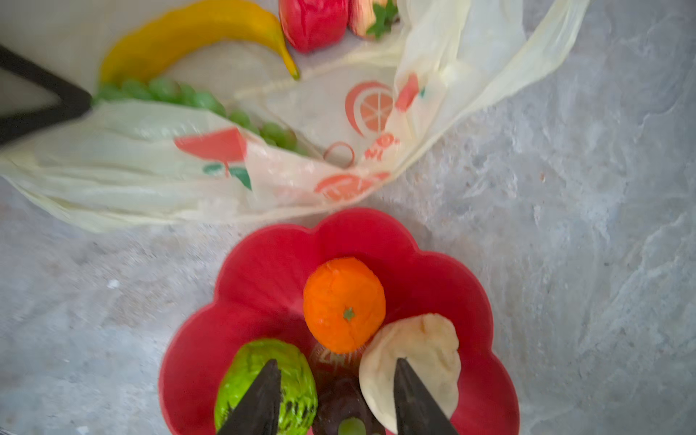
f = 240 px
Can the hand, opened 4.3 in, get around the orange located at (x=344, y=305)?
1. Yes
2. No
1. Yes
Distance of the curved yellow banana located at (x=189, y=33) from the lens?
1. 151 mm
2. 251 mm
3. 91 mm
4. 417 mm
2. 251 mm
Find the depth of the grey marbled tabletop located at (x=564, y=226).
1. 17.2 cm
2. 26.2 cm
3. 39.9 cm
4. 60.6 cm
2. 26.2 cm
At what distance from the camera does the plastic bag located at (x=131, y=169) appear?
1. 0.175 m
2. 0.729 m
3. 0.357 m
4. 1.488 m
1. 0.175 m
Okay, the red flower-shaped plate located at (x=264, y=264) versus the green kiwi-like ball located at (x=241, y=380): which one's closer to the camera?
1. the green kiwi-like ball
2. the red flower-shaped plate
1. the green kiwi-like ball
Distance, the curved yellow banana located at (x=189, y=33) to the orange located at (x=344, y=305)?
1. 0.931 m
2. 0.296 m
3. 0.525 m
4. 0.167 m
2. 0.296 m
